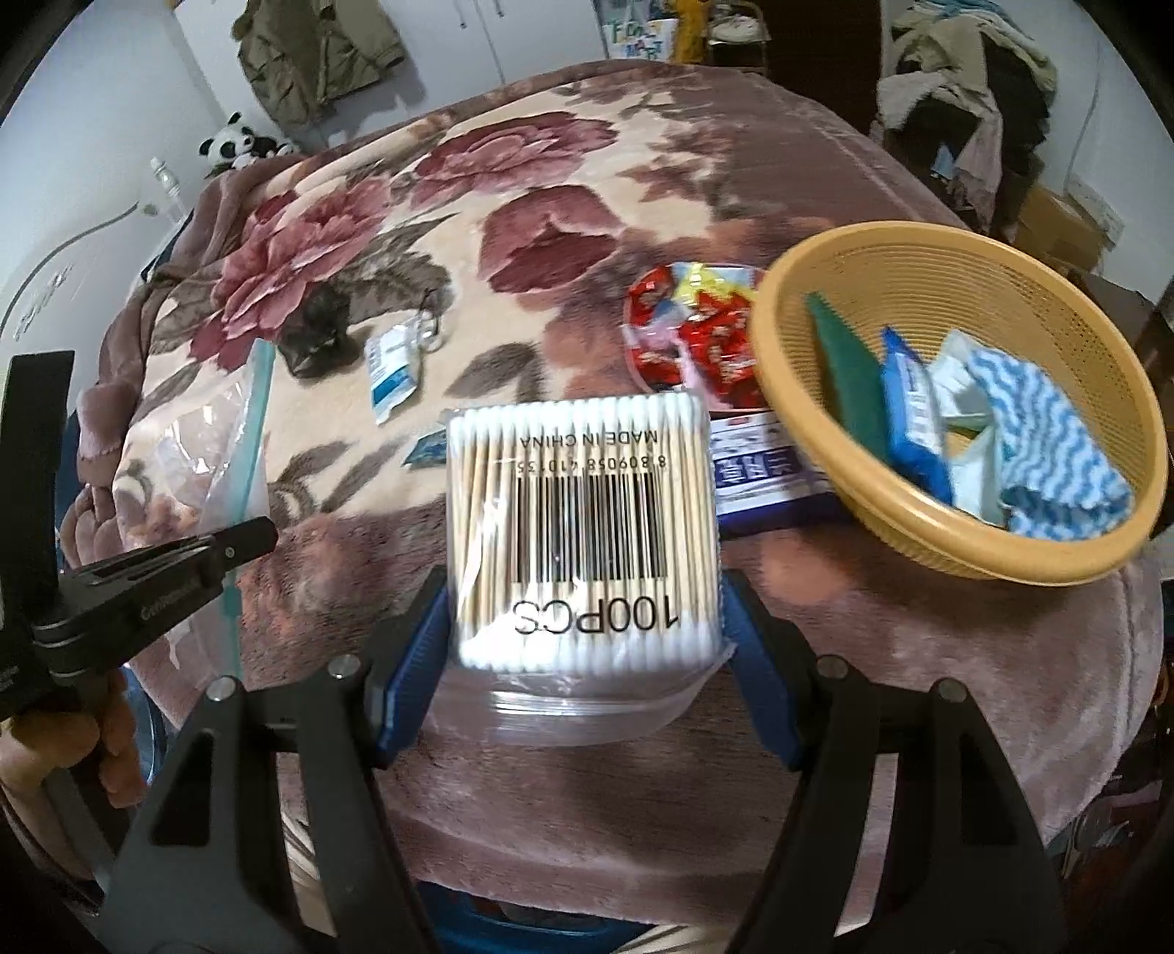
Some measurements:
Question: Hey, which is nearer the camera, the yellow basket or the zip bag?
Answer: yellow basket

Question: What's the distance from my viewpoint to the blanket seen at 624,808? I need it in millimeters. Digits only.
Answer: 178

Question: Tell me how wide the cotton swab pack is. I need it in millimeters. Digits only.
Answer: 64

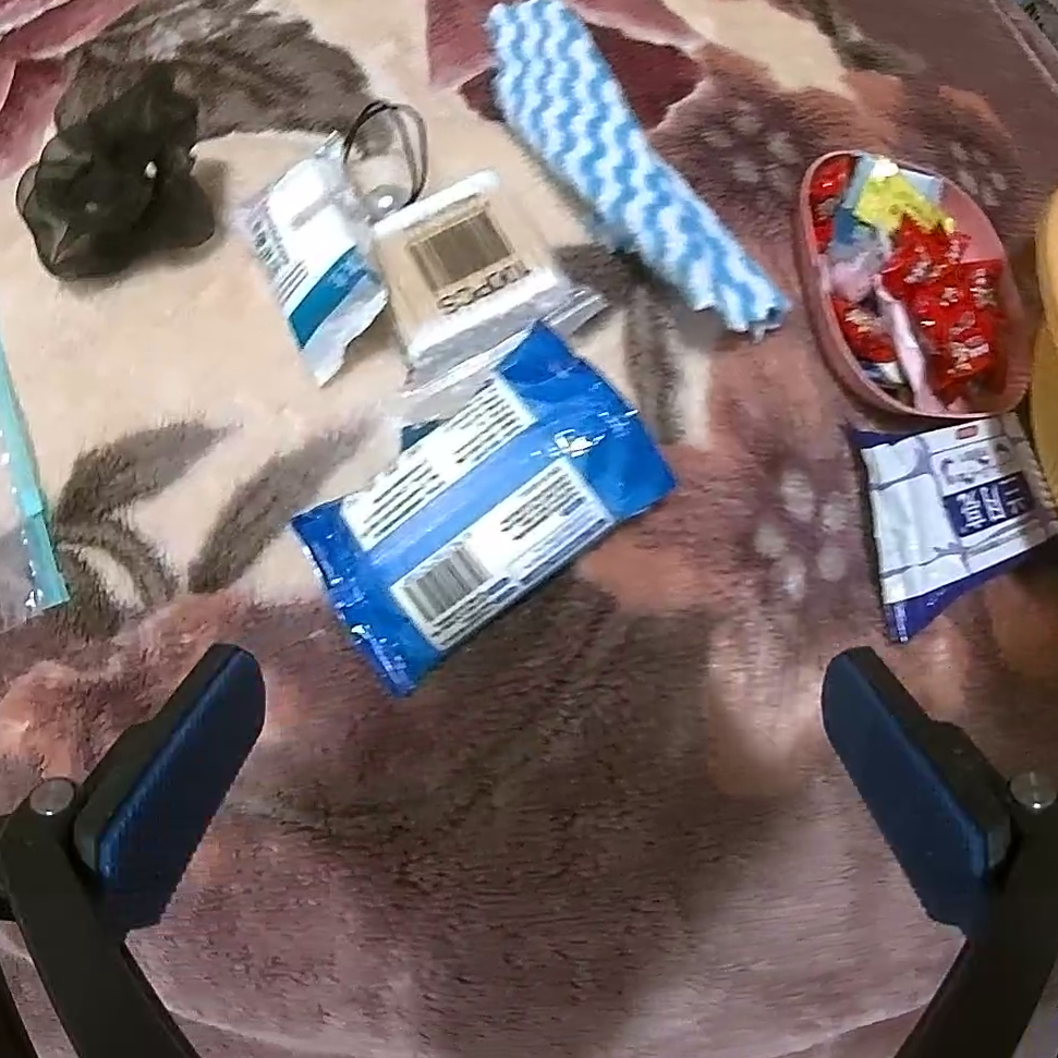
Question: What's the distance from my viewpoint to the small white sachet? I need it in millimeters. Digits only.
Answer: 246

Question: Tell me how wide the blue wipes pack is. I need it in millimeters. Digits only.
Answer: 65

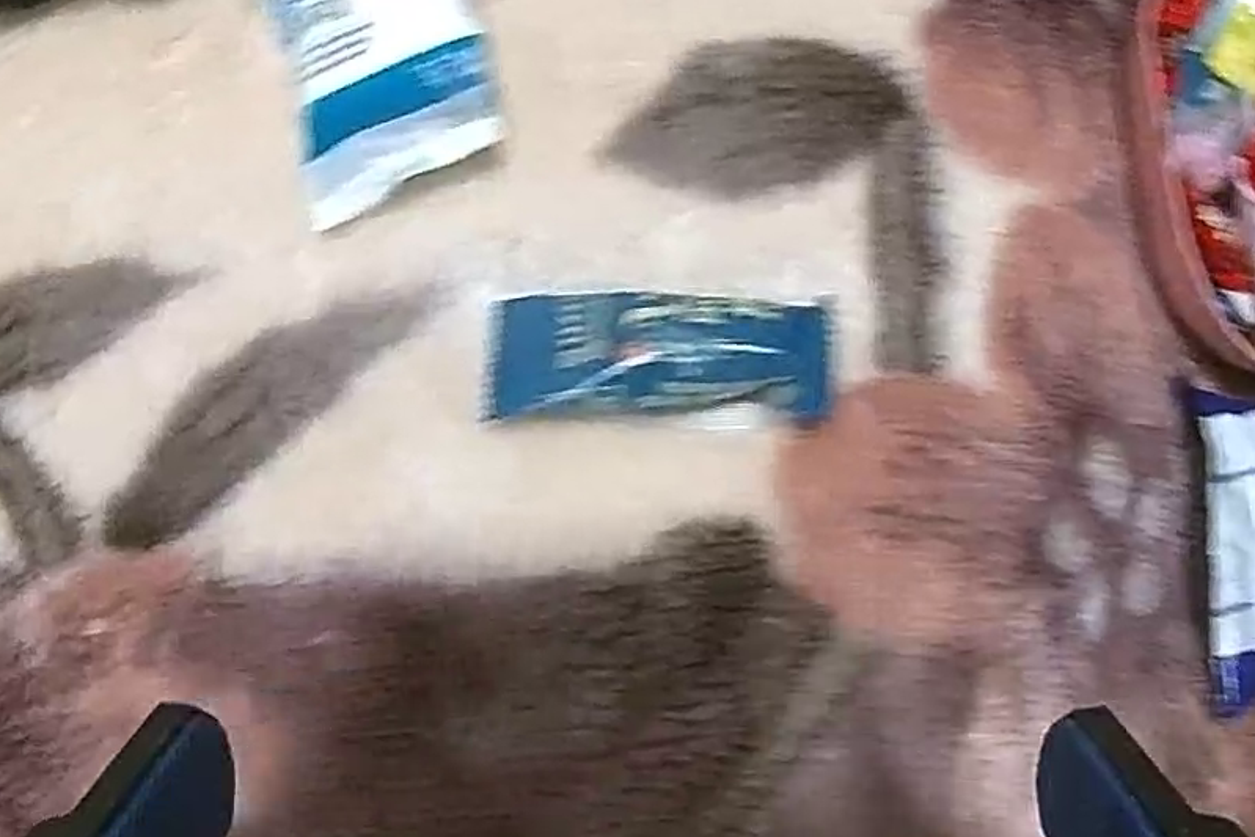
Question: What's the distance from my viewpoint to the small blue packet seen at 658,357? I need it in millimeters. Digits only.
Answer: 214

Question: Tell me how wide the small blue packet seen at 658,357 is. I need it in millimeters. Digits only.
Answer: 30

